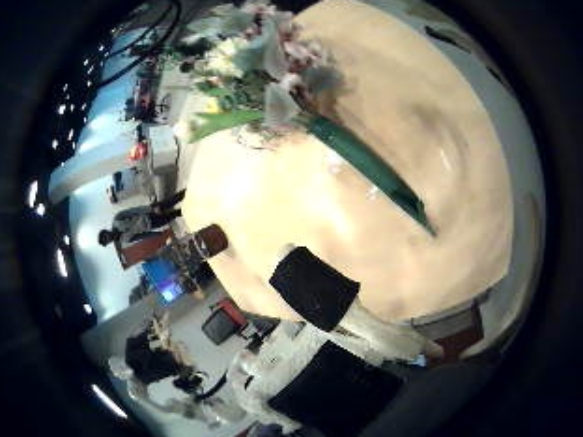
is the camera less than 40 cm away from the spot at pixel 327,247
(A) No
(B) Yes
B
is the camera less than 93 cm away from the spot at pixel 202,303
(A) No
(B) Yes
A
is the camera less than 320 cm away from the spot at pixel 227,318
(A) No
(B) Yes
B
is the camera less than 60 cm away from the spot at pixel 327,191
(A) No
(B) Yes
B
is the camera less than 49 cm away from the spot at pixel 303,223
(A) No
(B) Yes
B
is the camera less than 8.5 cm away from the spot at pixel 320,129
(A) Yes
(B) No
B
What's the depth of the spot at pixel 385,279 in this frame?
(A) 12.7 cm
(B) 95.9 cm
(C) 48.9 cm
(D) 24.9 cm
D
